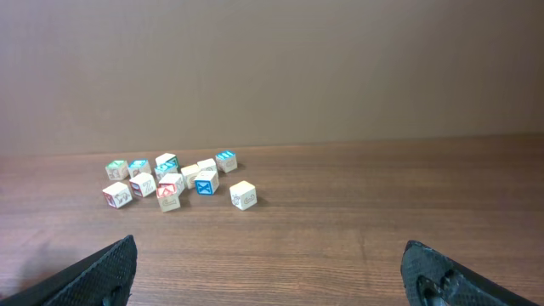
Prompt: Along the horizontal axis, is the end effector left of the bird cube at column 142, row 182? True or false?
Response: false

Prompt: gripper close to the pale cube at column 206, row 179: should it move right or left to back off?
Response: right

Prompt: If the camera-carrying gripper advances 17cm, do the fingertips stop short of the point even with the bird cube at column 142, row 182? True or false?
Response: true

